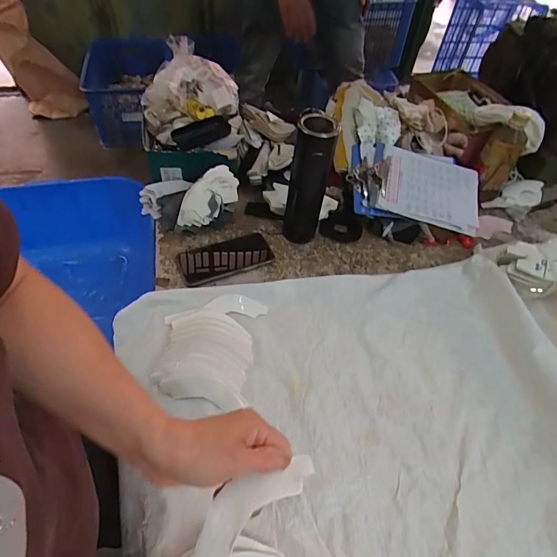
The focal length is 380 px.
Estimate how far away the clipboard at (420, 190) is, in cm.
74.9
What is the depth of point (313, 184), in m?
0.614
